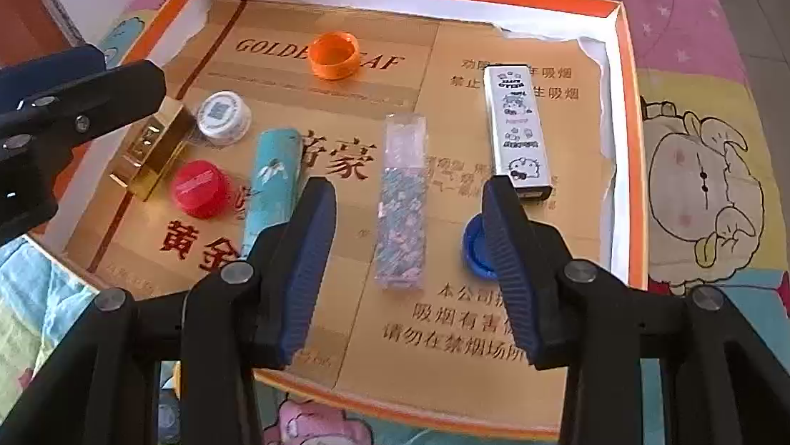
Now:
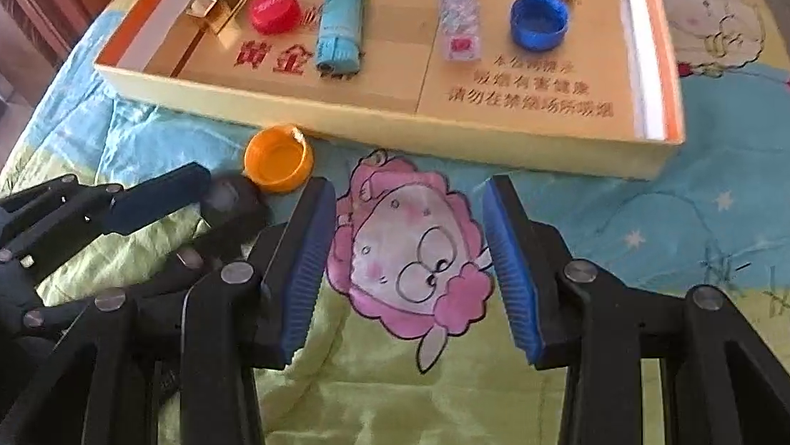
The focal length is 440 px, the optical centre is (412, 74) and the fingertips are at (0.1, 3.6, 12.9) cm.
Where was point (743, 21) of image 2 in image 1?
[743, 210]
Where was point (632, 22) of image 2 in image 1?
[611, 232]
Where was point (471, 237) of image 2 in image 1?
out of view
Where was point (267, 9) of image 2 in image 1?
[191, 192]
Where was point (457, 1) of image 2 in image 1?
[398, 227]
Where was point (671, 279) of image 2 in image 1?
out of view
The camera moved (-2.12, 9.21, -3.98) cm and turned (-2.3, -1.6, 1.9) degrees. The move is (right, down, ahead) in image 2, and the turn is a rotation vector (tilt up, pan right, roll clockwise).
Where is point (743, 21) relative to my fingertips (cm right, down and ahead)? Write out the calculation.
In image 1: (743, 210)
Lens distortion: too large to triangulate
Depth: about 21.5 cm
Right of the camera: about 20.6 cm
Down from the camera: about -3.3 cm
Offset = (right, down, depth) - fingertips = (20.6, -3.3, 21.5) - (0.1, 3.6, 12.9) = (20.5, -6.9, 8.6) cm
Between the fingers? no
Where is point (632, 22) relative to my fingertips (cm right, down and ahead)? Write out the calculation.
In image 1: (611, 232)
Lens distortion: too large to triangulate
Depth: about 22.0 cm
Right of the camera: about 12.2 cm
Down from the camera: about -2.9 cm
Offset = (right, down, depth) - fingertips = (12.2, -2.9, 22.0) - (0.1, 3.6, 12.9) = (12.1, -6.5, 9.1) cm
Between the fingers? no
